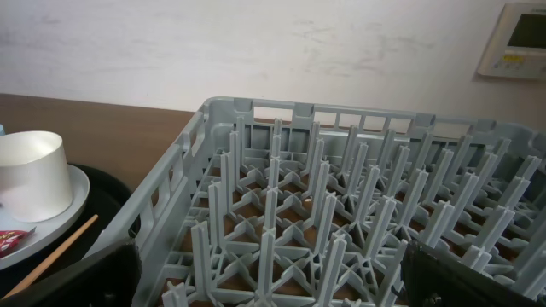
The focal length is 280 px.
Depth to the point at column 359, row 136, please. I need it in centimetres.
The camera is 43.4 centimeters from the point at column 359, row 136.
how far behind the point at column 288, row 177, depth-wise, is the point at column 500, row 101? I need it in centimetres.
17.1 centimeters.
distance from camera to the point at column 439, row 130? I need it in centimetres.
44.1 centimeters.
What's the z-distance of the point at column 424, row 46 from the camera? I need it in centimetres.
It's about 53.2 centimeters away.
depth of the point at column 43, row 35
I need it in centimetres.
59.3 centimeters, roughly.
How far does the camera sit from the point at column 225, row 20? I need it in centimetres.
54.4 centimeters or so.
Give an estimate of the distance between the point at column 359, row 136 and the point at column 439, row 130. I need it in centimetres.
13.2 centimeters or so.
